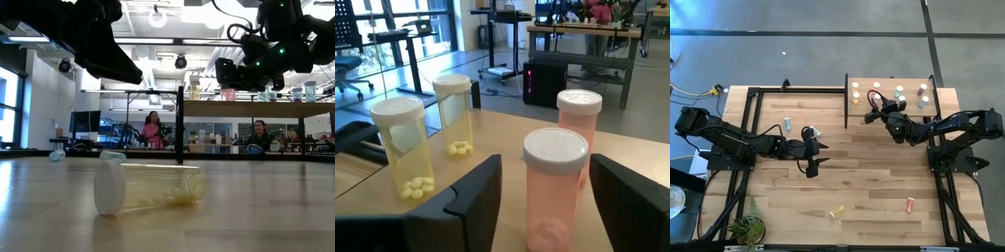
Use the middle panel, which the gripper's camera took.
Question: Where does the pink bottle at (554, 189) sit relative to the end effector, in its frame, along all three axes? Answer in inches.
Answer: 0.0 to the right, then 0.1 down, then 0.6 back

